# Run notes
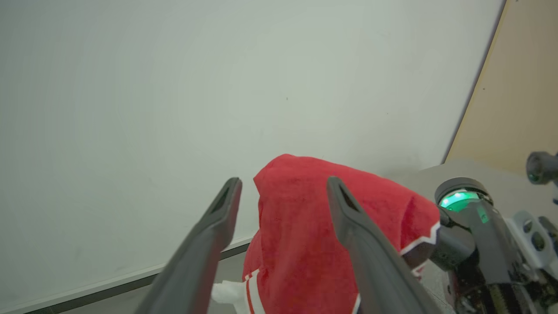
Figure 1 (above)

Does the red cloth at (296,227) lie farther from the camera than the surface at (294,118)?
No.
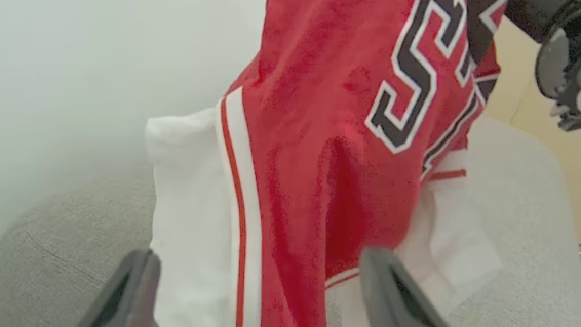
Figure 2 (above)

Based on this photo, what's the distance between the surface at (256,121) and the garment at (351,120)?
~5.2 centimeters.
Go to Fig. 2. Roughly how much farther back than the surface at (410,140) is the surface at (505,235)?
~37.6 centimeters.
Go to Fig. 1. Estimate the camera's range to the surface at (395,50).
~85.0 centimeters.
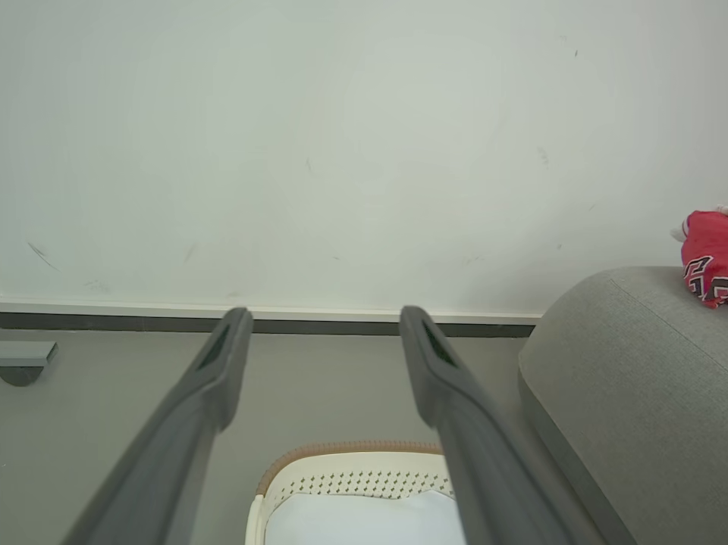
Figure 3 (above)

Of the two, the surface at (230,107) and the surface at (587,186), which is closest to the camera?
The surface at (230,107).
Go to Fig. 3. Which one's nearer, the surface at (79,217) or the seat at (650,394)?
The seat at (650,394).
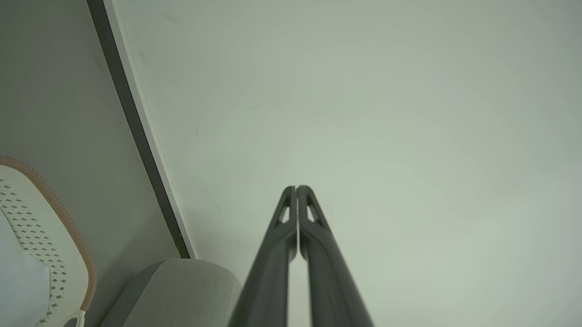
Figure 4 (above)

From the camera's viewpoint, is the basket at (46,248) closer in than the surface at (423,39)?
Yes.
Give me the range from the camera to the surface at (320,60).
~56.9 centimeters.
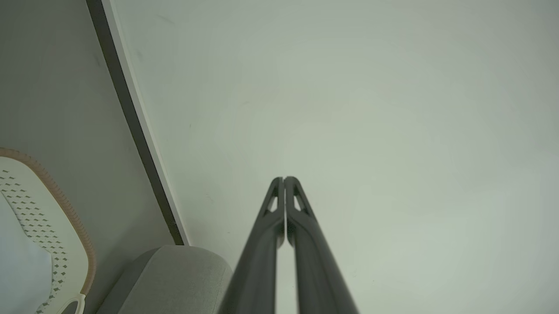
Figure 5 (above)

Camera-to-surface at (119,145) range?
~63.8 centimeters.
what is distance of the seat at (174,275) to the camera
~58.6 centimeters.
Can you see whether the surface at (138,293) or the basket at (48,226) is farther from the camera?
The surface at (138,293).
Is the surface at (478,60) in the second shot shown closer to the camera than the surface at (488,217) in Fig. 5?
Yes.
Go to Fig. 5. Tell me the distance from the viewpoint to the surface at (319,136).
~67.1 centimeters.
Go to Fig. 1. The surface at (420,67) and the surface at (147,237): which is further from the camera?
The surface at (420,67).
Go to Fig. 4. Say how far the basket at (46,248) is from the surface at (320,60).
~66.1 centimeters.
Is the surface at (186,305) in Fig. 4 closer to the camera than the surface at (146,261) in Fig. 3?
Yes.
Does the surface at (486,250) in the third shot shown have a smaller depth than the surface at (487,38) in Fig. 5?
No.
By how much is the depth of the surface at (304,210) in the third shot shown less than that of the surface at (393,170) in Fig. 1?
53.8 centimeters.
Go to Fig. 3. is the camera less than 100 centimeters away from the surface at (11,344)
Yes.
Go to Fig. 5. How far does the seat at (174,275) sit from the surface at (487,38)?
~103.0 centimeters.
